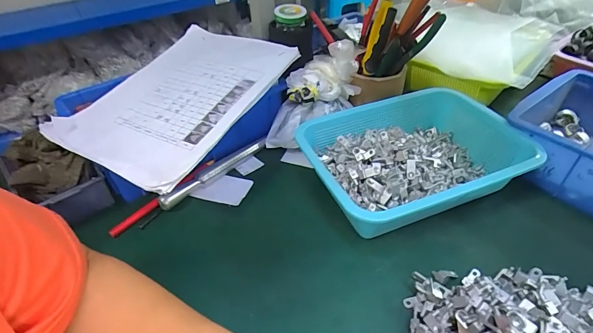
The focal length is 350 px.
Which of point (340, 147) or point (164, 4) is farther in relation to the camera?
point (164, 4)

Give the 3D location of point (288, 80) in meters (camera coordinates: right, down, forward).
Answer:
(-0.013, -0.130, 0.536)

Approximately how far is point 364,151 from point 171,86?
0.305m

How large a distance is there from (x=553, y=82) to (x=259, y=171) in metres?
0.435

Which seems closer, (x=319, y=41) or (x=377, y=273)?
(x=377, y=273)

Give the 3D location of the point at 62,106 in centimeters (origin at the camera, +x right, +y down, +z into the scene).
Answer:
(-36.1, -9.2, 54.2)

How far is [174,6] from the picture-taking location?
2305mm

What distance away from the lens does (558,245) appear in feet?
1.329

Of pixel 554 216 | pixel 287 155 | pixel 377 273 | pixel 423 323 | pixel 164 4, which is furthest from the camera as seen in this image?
pixel 164 4

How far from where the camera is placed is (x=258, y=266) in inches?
15.62

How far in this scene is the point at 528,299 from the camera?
12.19 inches

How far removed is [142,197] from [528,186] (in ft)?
1.701

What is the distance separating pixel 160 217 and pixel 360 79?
0.345 metres

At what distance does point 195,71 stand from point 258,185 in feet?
0.670

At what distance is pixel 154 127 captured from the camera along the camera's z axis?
464mm

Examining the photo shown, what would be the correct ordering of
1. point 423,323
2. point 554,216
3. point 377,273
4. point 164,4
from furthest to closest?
point 164,4, point 554,216, point 377,273, point 423,323

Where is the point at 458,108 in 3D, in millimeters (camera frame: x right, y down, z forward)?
(232, -84, 504)

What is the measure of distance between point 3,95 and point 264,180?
229.5cm

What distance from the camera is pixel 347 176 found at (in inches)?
15.90

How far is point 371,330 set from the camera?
0.339 m

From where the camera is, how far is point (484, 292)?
0.323 m

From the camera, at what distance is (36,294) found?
218 millimetres

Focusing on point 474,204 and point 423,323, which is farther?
point 474,204
